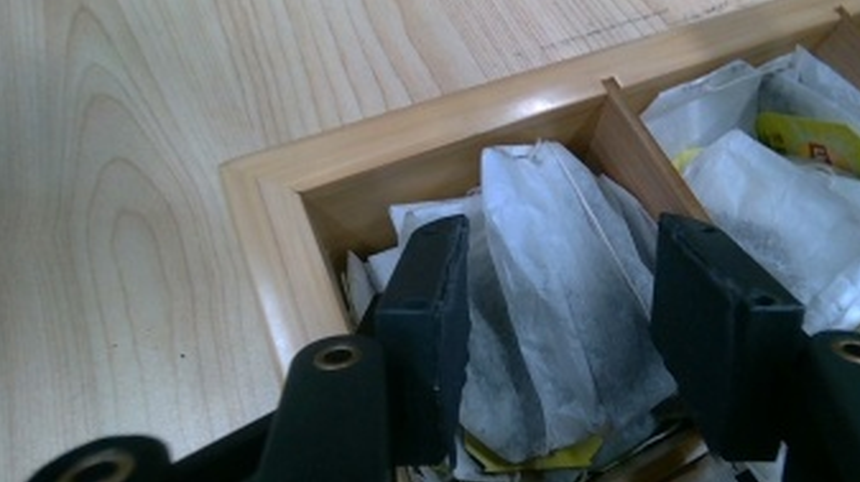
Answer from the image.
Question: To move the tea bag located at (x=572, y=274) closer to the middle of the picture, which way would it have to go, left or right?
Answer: Left

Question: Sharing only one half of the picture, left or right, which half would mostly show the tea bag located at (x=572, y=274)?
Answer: Right

